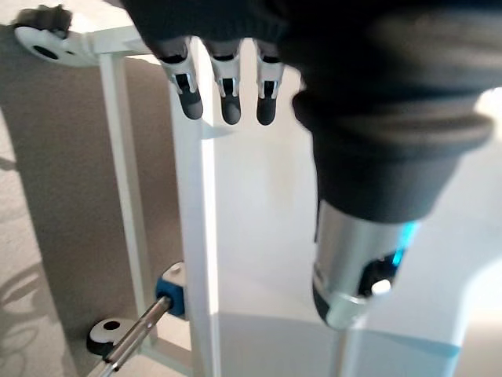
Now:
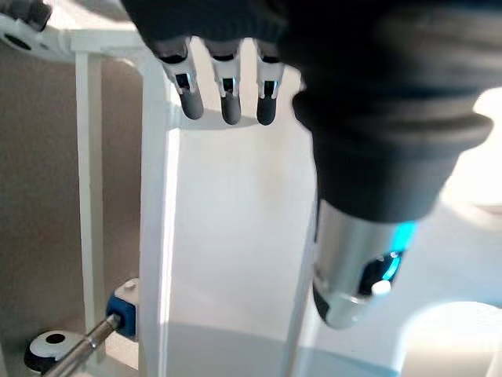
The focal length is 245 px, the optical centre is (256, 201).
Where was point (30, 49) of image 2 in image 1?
[57, 57]
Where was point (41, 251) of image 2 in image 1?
[91, 247]
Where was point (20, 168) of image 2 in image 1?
[63, 172]
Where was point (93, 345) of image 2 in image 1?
[149, 325]
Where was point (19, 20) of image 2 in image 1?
[44, 30]
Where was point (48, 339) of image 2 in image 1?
[105, 326]
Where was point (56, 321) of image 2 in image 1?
[110, 310]
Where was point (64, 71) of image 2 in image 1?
[91, 75]
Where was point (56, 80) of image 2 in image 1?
[84, 85]
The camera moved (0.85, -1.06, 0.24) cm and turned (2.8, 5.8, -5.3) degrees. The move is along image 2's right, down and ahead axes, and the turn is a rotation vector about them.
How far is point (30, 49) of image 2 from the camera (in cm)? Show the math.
Same point in image 1: (57, 57)
Lens distortion: small
Corrected for the turn = (57, 57) rotated by (-2.8, -5.8, 5.3) degrees = (34, 41)
Parallax in y = 41 - 49 = -8 px, too small to triangulate
Estimated depth ≈ 36.0 cm
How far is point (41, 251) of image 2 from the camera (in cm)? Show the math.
Same point in image 1: (91, 247)
Lens distortion: small
Corrected for the turn = (91, 247) rotated by (-2.8, -5.8, 5.3) degrees = (46, 246)
Parallax in x = 46 - 41 = 5 px, too small to triangulate
Estimated depth ≈ 49.1 cm
